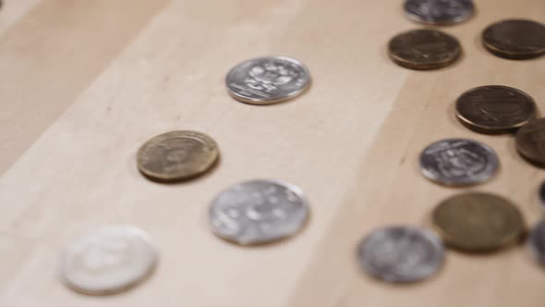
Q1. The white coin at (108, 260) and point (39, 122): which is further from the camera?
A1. point (39, 122)

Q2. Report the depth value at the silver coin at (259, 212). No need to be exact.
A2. 27 cm

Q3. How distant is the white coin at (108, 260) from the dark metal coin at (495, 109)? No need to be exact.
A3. 11 cm

